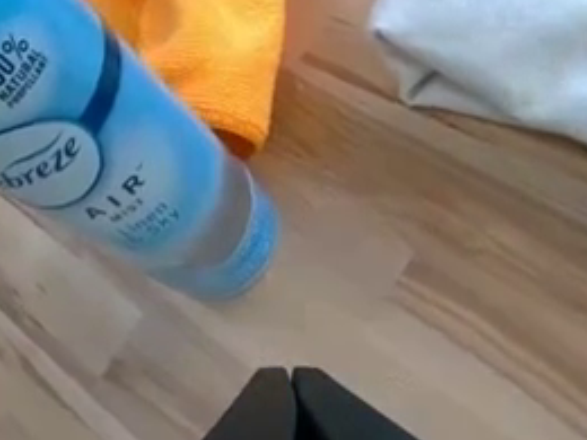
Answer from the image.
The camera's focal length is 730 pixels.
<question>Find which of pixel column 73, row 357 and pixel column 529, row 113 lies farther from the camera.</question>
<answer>pixel column 73, row 357</answer>
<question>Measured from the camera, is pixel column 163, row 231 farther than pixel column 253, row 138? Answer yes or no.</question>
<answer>No</answer>
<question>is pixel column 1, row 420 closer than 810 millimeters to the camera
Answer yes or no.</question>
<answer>Yes</answer>
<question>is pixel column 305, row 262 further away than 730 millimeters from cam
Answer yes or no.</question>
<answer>No</answer>
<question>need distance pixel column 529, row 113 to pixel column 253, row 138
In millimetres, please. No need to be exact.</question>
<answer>101</answer>
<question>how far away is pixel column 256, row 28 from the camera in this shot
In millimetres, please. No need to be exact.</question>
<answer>302</answer>
